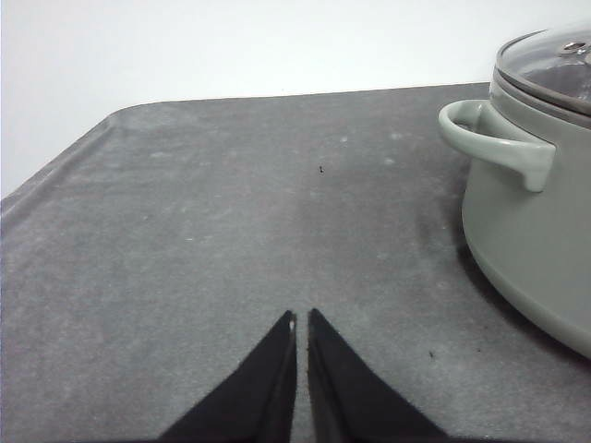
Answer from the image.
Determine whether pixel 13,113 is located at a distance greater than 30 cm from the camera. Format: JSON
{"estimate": true}

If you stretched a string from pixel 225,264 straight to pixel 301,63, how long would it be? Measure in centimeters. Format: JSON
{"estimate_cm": 47.0}

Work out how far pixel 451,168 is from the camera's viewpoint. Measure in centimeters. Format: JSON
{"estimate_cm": 45.5}

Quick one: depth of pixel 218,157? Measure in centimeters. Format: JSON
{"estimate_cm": 52.7}

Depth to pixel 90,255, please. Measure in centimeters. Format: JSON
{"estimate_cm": 36.5}

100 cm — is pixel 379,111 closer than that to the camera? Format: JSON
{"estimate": true}

